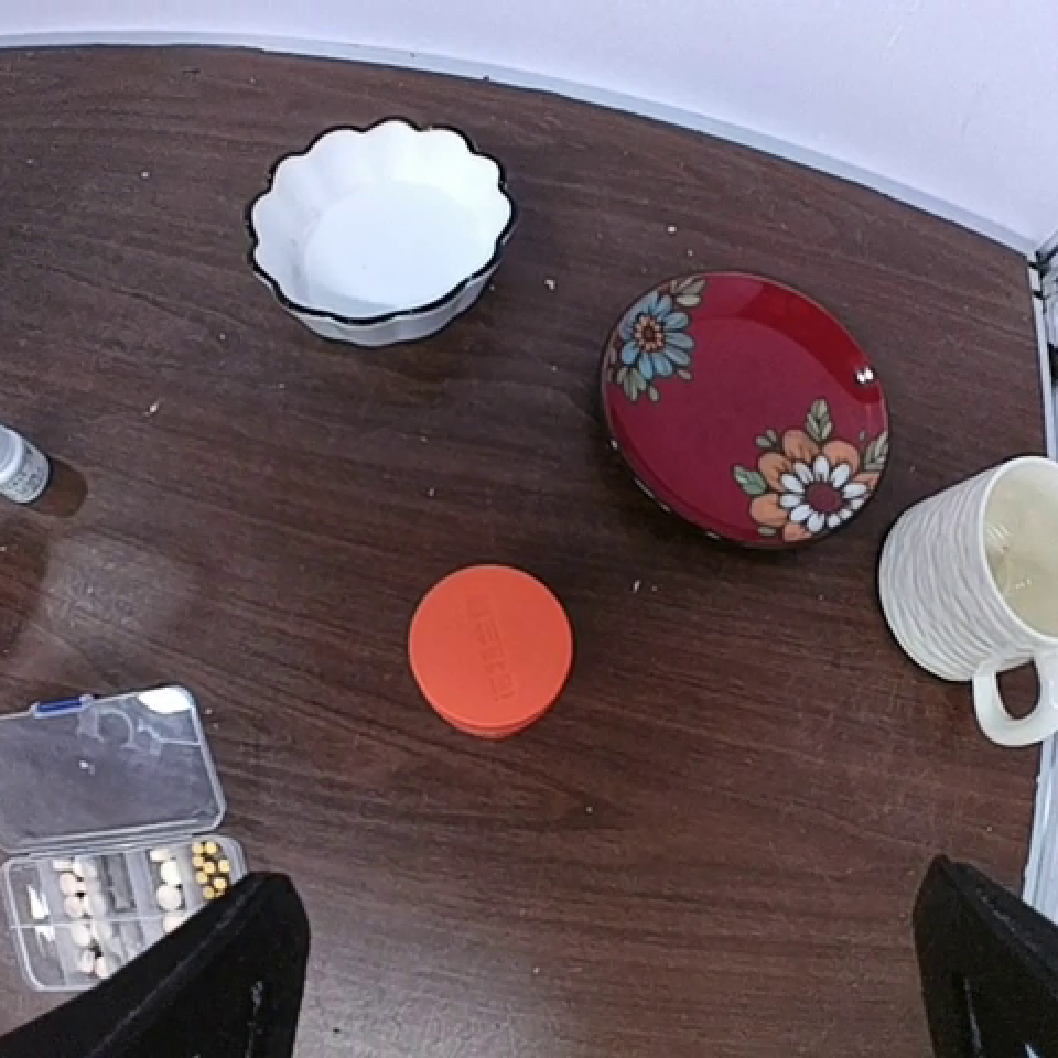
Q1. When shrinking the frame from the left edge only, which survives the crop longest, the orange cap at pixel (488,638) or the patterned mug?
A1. the patterned mug

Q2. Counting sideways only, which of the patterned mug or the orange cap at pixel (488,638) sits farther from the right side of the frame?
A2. the orange cap

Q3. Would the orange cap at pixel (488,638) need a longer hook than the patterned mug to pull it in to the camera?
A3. no

